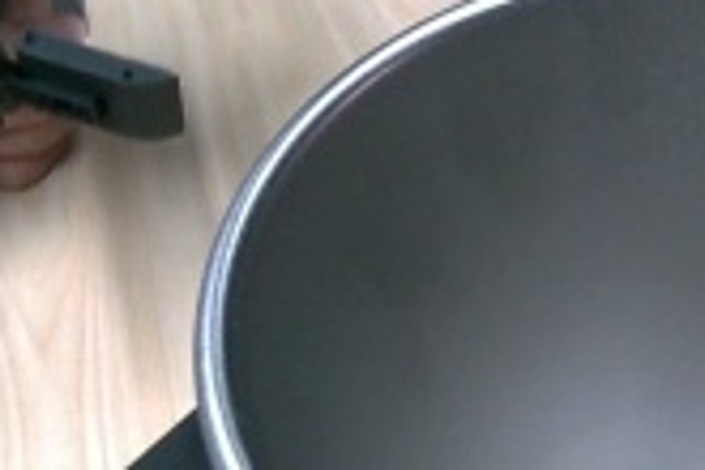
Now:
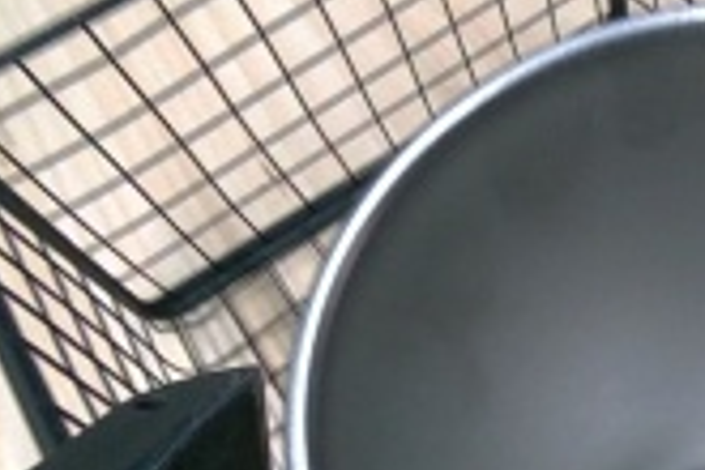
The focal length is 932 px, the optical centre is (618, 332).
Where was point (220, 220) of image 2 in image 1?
out of view
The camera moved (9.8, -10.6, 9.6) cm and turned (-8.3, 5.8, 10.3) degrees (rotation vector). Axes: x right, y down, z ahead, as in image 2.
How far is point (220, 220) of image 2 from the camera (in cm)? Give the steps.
In image 1: out of view, so can't triangulate
Depth by eye ~ 23.8 cm
